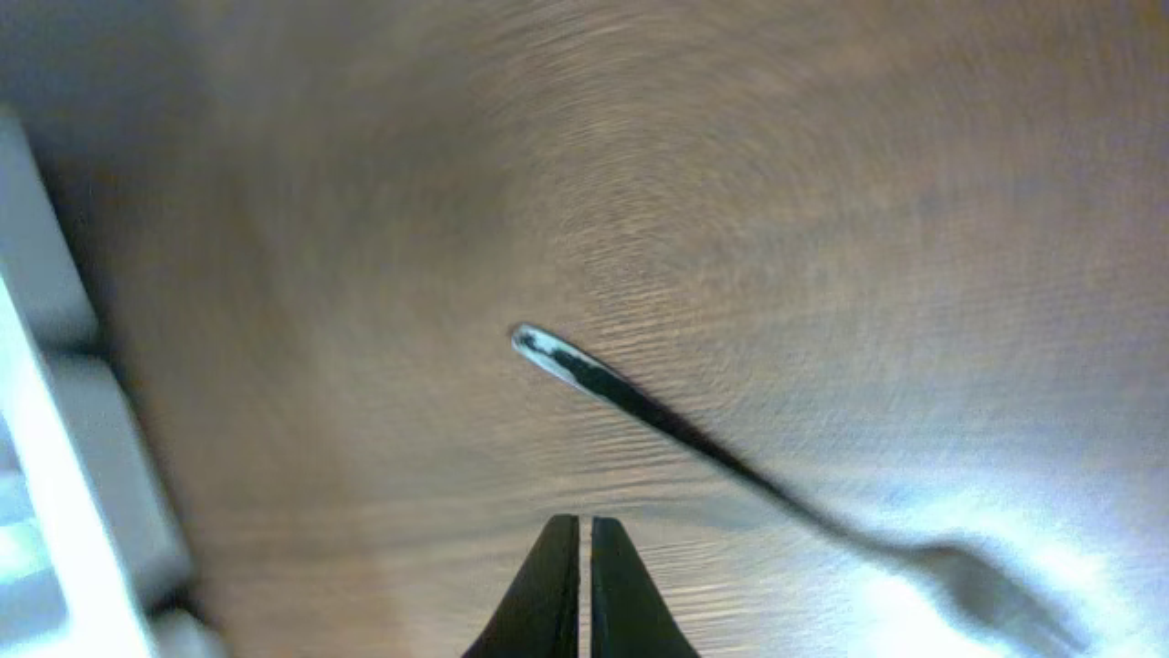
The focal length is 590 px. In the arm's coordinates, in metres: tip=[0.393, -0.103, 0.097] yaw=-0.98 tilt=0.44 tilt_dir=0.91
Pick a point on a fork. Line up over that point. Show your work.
Fork: at (983, 602)
Going straight down, the gripper lands at: (626, 426)
Error right in the image ≈ 0.112 m
Error up in the image ≈ -0.052 m
Image right, in the arm's axes = (cos(yaw), sin(yaw)) = (cos(-0.98), sin(-0.98)) = (0.557, -0.830)
Image up, in the arm's axes = (-sin(yaw), cos(yaw)) = (0.830, 0.557)
Move = error right * image right + error up * image up = 0.112 * (0.557, -0.830) + (-0.052) * (0.830, 0.557) = (0.019, -0.122) m
New position = tip + move = (0.393, -0.103) + (0.019, -0.122) = (0.412, -0.225) m
Length of the move = sqrt(0.019^2 + (-0.122)^2) = 0.123 m
Lined up already (within 0.02 m)? 0.123 >= 0.02, so no
